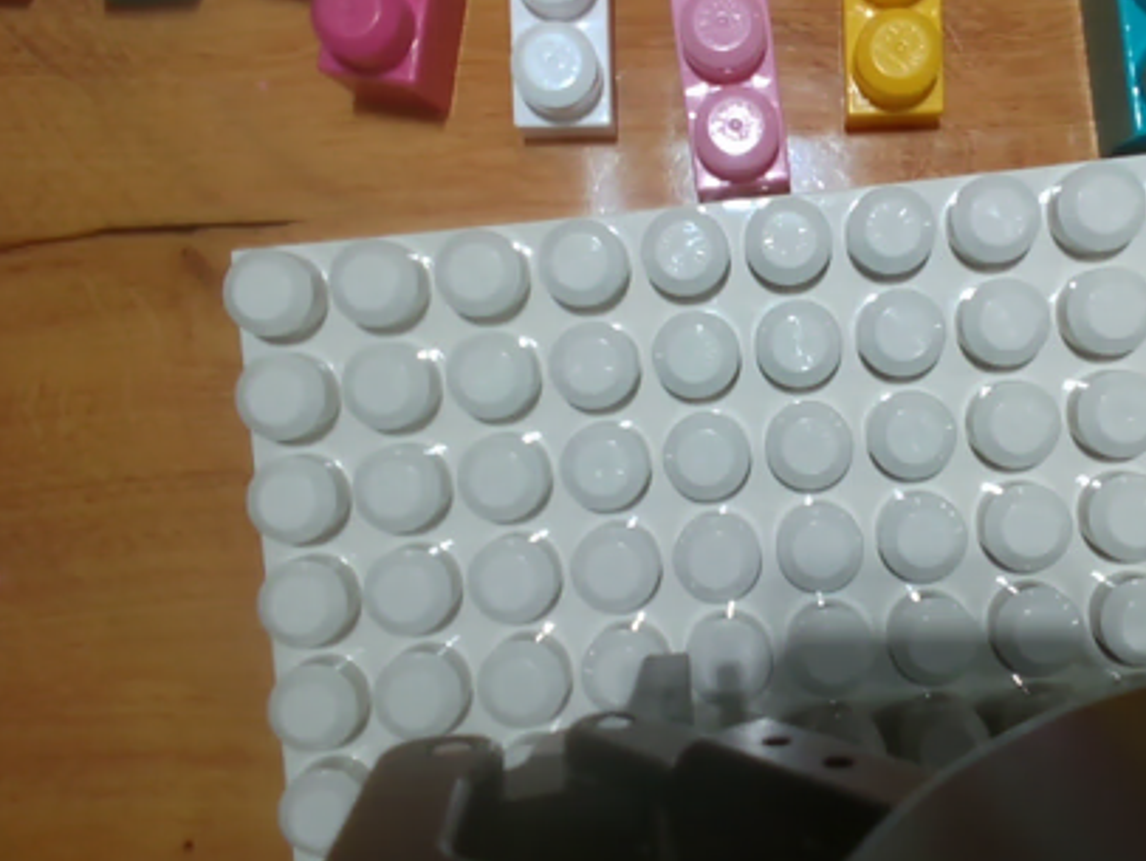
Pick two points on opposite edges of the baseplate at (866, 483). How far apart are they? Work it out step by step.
Physical span ≈ 15.8 cm
Opposite edges: (833, 194), (892, 701)
Apparent span = √((892 - 833)² + (701 - 194)²) = 510 px
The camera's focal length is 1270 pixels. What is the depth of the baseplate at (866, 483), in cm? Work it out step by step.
Depth = focal length × physical span / apparent span = 1270 × 15.8 / 510 = 39.3 cm
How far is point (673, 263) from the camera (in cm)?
38.7
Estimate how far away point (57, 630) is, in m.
0.427
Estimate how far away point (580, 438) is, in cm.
39.4
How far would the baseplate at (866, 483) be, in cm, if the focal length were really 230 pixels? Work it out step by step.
Depth = focal length × physical span / apparent span = 230 × 15.8 / 510 = 7.1 cm
